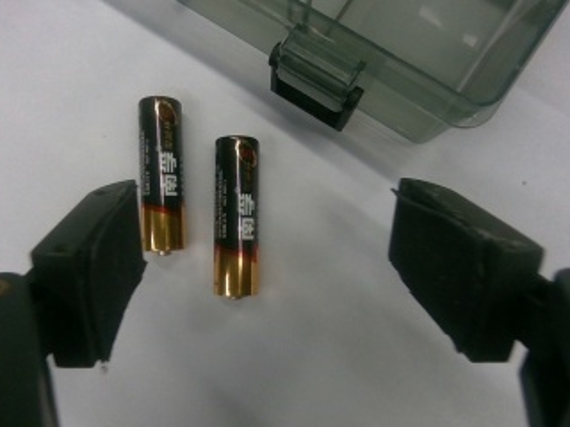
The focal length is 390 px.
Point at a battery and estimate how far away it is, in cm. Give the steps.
Position in the image: (237, 148)
Edge pixels: (236, 136), (236, 298)
Apparent size = 298 - 136 = 162 px
True size: about 4.9 cm
Depth = focal length * true size / apparent size = 390 * 4.9 / 162 = 11.8 cm
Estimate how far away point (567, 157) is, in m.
0.118
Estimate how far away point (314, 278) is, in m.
0.124
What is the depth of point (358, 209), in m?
0.124
